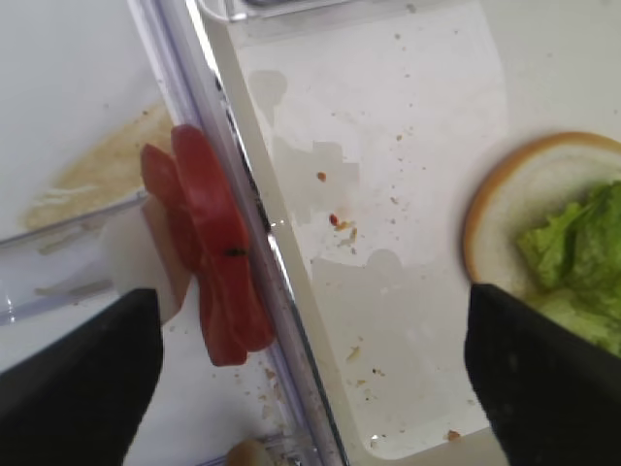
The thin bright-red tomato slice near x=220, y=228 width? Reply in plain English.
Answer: To fit around the thin bright-red tomato slice near x=220, y=228, the fingers should spread 14 millimeters.
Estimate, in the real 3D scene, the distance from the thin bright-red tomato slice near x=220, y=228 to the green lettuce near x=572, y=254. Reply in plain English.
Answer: The distance from the thin bright-red tomato slice near x=220, y=228 to the green lettuce near x=572, y=254 is 143 millimeters.
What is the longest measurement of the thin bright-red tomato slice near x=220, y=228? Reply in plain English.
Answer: The overall length of the thin bright-red tomato slice near x=220, y=228 works out to 45 millimeters.
